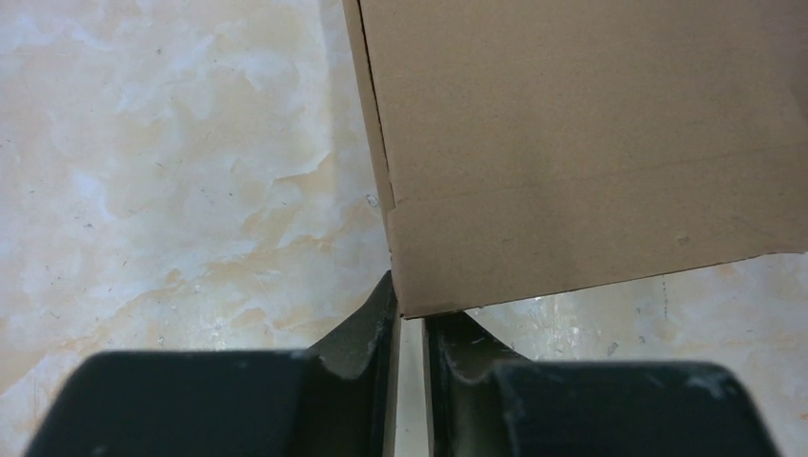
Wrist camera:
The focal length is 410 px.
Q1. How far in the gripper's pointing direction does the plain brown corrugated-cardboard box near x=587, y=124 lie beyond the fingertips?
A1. 0.6 in

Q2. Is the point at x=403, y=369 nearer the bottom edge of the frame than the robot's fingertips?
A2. yes

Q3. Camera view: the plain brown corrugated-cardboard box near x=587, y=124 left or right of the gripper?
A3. right

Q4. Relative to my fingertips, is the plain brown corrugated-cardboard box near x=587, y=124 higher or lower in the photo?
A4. higher

